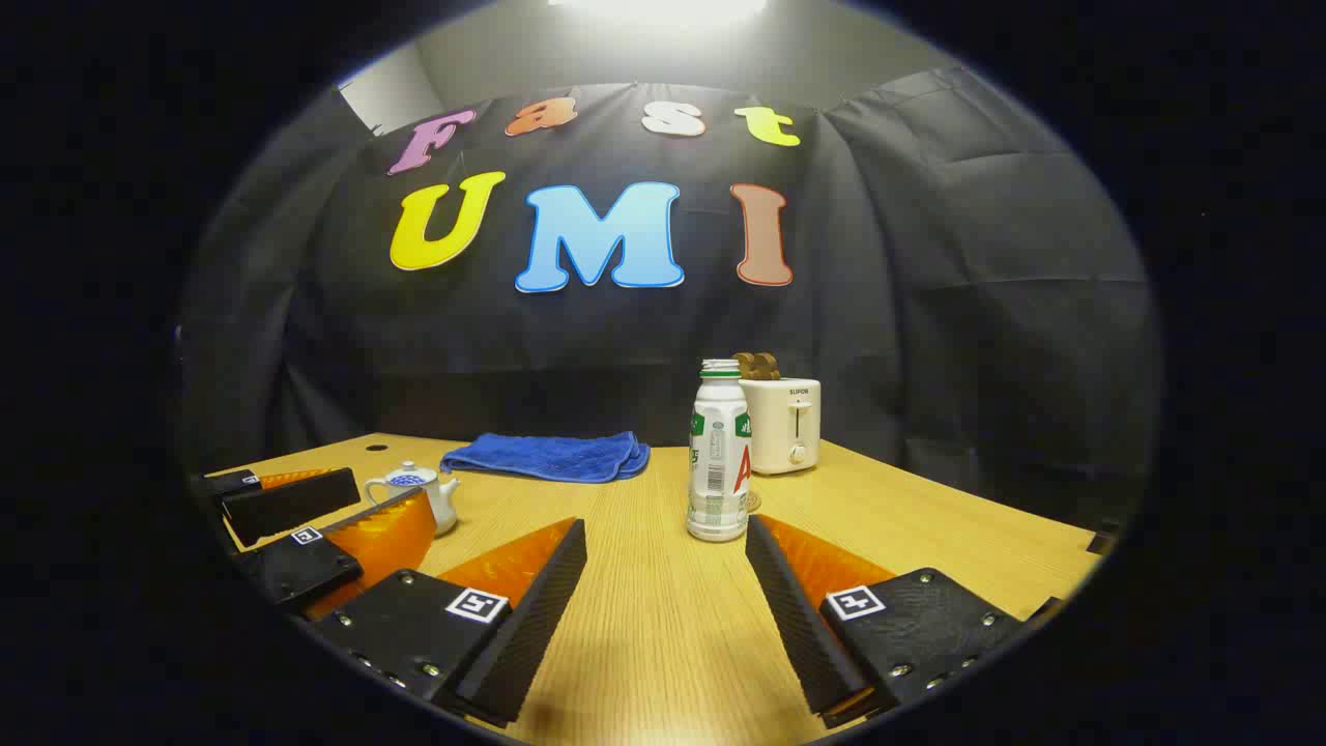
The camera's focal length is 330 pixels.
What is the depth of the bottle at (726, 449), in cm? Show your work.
Real size ~ 5.7 cm
Edge pixels: (690, 448), (749, 451)
Apparent size = sqrt((749 - 690)**2 + (451 - 448)**2) = 59 px
Distance = focal length * real size / apparent size = 330 * 5.7 / 59 = 31.9 cm
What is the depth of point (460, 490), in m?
0.388
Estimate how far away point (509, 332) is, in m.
0.624
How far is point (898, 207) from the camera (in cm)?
59.5
